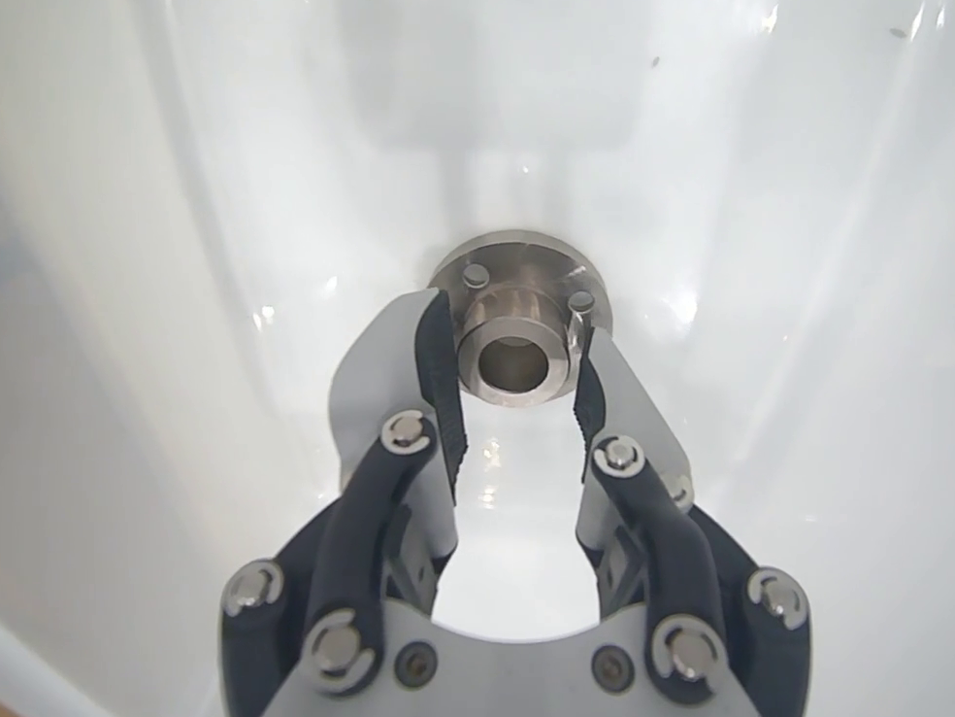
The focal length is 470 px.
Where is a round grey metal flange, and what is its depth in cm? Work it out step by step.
Location: (526, 297)
Edge pixels: (499, 231), (553, 397)
Apparent span = sqrt((553 - 499)^2 + (397 - 231)^2) = 175 px
True span ≈ 4.8 cm
Depth = focal length * true span / apparent span = 470 * 4.8 / 175 = 12.9 cm
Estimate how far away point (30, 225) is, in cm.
12.9
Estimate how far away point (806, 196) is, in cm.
11.8
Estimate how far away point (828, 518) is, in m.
0.194
